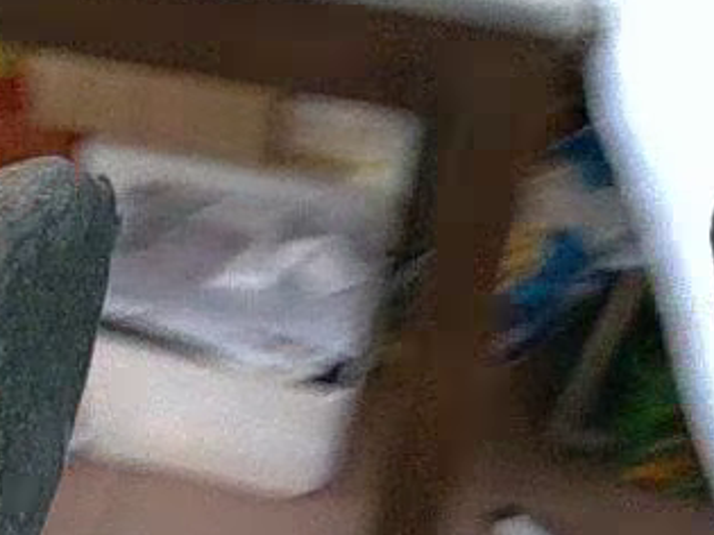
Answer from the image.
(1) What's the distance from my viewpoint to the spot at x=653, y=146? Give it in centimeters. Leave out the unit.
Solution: 38.1
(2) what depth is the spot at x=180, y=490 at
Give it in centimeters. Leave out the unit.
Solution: 105.7
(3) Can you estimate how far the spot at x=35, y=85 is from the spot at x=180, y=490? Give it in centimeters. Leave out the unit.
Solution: 49.6
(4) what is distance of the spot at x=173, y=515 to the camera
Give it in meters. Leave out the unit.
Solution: 1.028
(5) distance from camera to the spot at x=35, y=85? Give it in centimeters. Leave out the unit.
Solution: 105.5
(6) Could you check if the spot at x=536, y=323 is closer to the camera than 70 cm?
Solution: no
